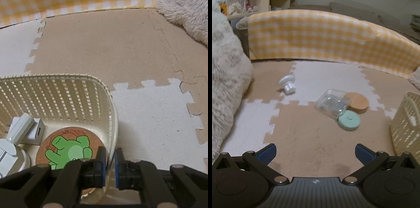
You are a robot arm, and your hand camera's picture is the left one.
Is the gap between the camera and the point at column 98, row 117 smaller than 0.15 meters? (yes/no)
No
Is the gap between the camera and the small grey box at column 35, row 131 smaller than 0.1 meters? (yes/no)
No
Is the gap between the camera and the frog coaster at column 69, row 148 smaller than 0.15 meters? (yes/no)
No
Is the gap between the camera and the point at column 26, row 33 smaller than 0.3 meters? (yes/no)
No
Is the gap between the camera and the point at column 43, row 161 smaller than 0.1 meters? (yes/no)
No
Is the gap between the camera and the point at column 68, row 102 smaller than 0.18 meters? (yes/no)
No
